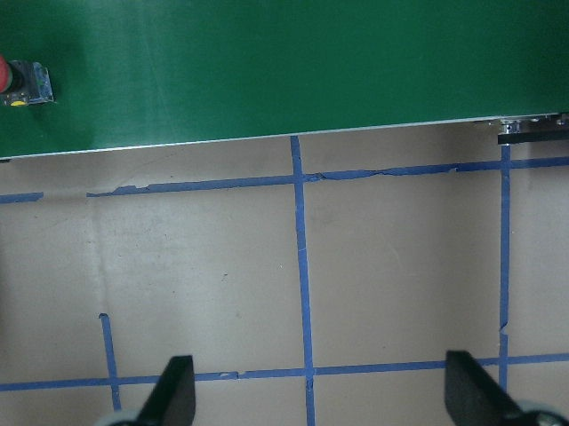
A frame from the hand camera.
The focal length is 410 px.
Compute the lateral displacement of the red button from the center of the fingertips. 254 mm to the left
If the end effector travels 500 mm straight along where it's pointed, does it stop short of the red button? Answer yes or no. no
